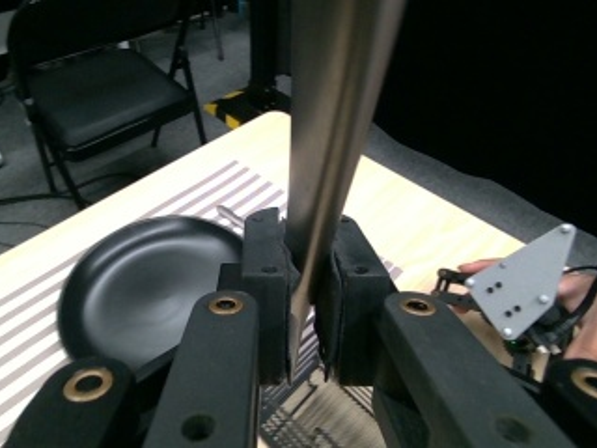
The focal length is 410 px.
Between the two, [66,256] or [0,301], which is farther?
[66,256]

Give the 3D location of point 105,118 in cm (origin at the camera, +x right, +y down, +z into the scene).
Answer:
(-49.6, -27.1, 99.6)

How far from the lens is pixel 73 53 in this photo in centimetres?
91.6

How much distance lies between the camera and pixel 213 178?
0.562 m

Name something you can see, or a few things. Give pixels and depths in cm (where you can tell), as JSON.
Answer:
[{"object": "plate", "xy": [150, 288], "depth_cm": 42.2}, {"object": "knife", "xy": [329, 140]}]

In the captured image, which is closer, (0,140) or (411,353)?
(411,353)

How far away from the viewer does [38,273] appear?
0.435 meters

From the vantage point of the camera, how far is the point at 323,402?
36.8 cm

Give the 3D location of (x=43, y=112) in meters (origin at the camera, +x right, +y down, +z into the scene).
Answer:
(-0.663, -0.289, 0.994)

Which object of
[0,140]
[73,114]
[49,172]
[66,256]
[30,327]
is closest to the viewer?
[30,327]

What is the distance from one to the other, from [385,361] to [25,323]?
441 mm

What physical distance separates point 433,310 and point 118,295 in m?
0.405

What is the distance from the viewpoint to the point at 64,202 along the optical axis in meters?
1.361

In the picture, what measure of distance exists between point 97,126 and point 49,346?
755 millimetres

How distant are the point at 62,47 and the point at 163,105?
271 mm

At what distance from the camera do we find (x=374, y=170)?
59.3 centimetres

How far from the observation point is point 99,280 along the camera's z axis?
1.373 feet

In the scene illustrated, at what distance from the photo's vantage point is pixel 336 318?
0.083m
